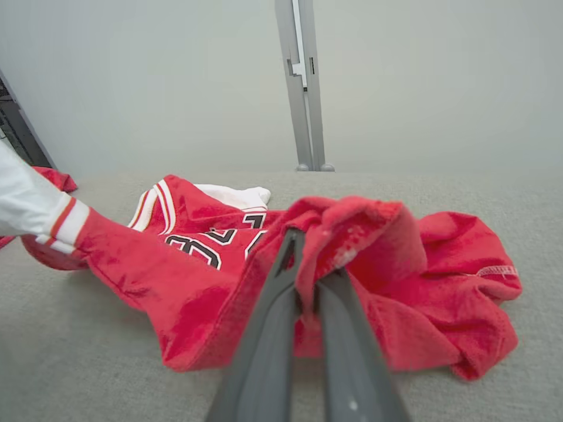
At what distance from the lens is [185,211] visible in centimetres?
34.0

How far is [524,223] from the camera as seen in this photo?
0.914 feet

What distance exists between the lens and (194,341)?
0.582ft

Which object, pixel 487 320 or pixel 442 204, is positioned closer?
pixel 487 320

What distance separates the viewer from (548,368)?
168 mm

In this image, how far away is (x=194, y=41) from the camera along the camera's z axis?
71.6 cm

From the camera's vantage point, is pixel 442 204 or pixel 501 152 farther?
pixel 501 152

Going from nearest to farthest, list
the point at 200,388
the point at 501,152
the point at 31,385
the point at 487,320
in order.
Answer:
the point at 487,320
the point at 200,388
the point at 31,385
the point at 501,152

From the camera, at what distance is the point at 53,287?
1.038 ft

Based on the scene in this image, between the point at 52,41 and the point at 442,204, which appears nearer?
the point at 442,204

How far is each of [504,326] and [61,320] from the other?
0.359m

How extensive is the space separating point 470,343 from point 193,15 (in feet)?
2.667

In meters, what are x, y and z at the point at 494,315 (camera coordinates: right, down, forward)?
(0.130, 0.064, 0.168)

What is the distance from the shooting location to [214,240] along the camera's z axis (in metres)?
0.269

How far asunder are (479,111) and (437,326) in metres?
0.596

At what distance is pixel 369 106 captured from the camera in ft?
2.185

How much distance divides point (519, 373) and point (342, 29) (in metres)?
0.650

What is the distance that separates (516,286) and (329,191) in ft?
0.765

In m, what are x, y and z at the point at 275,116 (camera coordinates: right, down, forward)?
(-0.015, -0.247, 0.756)

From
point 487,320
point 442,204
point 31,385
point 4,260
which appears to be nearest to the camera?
point 487,320

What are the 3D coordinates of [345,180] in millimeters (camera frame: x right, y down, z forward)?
(93, -44, 415)

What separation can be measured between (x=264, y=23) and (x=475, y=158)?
0.575 m

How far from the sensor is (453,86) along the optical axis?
0.585 m
